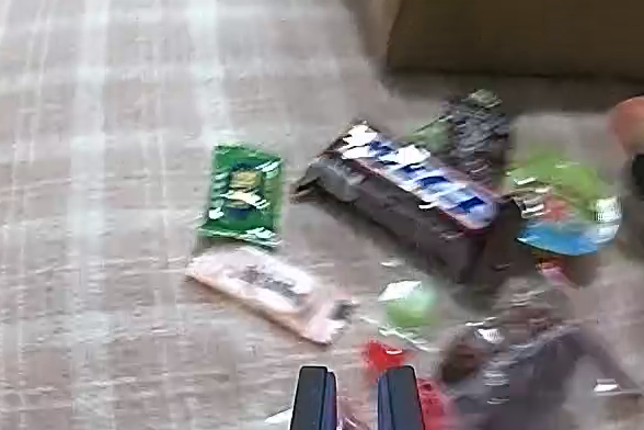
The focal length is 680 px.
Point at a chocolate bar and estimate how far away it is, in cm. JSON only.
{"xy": [433, 208], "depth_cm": 21.5}
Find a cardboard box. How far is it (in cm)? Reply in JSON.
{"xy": [445, 10], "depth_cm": 26.0}
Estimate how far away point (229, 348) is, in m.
0.19
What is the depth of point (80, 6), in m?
0.28
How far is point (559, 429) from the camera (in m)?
0.19
